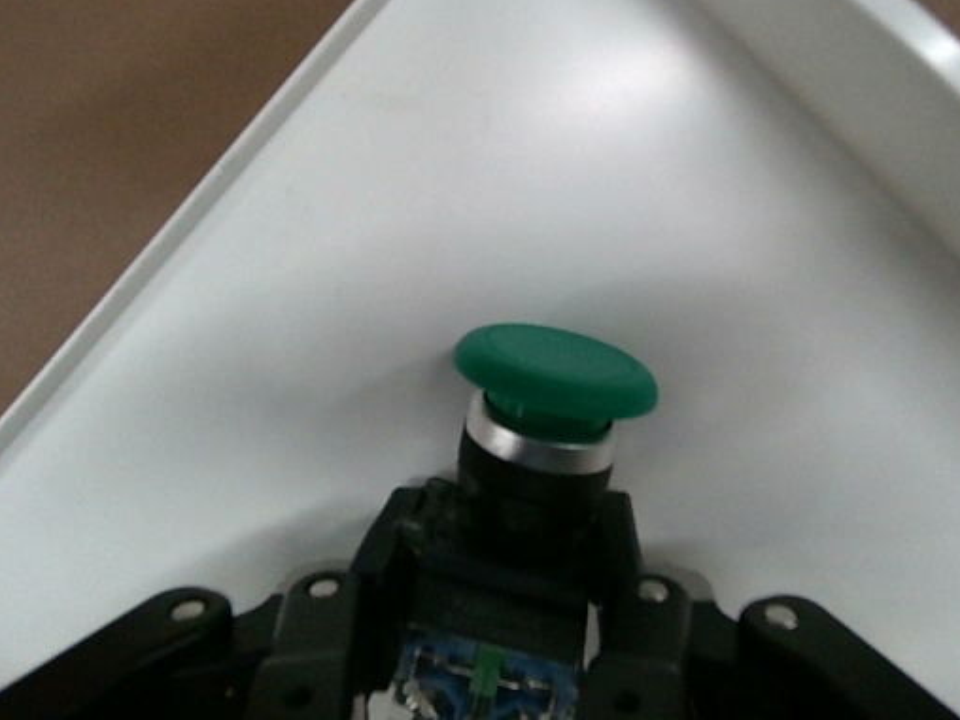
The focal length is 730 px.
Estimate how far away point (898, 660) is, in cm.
16.8
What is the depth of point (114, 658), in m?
0.100
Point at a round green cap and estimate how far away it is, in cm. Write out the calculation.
Pixel: (554, 384)
Endpoints: (545, 437), (563, 331)
Size in the image = √((563 − 545)² + (437 − 331)²) = 108 px
Physical size ≈ 2.3 cm
Distance = focal length × physical size ÷ size in the image = 730 × 2.3 ÷ 108 = 15.5 cm
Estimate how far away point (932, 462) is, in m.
0.153
